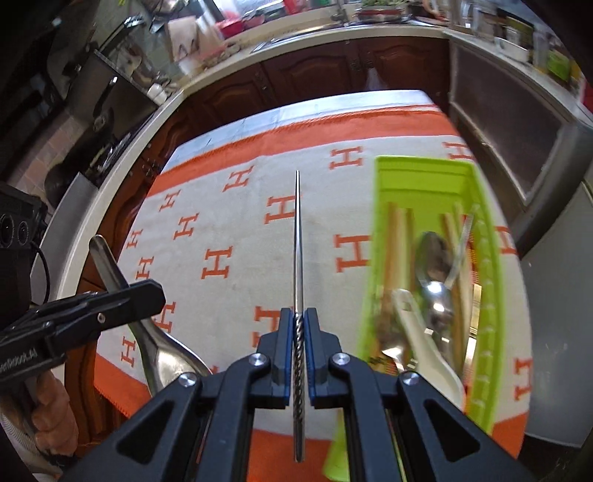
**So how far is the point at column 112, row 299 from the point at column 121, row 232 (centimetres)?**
54.9 cm

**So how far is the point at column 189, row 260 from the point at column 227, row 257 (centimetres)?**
6.9 cm

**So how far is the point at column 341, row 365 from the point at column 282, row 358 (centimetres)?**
2.3 cm

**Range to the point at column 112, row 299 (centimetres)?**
8.8 cm

